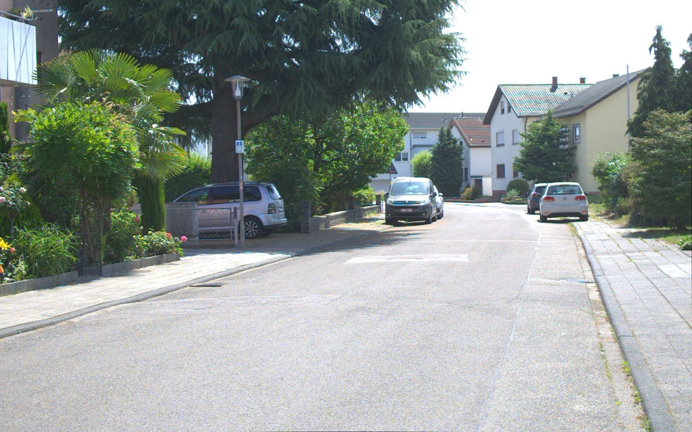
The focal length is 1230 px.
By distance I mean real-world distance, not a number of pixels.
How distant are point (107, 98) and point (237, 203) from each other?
1377 cm

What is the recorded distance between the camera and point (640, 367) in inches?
402

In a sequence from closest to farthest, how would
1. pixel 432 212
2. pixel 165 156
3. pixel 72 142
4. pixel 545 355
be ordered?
pixel 545 355, pixel 72 142, pixel 165 156, pixel 432 212

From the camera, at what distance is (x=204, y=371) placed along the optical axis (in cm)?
1014

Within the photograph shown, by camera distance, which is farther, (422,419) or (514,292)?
(514,292)

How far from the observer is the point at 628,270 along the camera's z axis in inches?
818

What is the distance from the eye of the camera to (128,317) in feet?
49.7

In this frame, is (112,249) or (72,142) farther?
(112,249)

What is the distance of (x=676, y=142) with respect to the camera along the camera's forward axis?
31.9 m

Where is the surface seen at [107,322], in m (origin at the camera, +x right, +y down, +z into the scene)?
(-2.80, 1.31, 14.67)

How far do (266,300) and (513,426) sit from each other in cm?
883

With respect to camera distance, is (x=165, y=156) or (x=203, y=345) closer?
(x=203, y=345)

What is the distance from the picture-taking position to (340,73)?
109 feet

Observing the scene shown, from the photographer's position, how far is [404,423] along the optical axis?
795 cm

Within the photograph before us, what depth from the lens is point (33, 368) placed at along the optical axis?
1084 centimetres

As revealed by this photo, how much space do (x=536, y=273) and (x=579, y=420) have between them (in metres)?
12.6

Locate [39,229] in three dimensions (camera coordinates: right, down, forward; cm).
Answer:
(-479, 28, 1944)

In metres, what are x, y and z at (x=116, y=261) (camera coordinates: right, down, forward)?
(-4.16, 0.92, 22.60)

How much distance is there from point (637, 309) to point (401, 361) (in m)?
4.95

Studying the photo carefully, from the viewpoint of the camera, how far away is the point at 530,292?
17.0 m

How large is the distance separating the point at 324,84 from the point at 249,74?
2.05 meters

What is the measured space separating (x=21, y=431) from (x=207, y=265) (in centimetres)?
1589

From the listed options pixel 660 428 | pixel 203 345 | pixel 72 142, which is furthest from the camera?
pixel 72 142
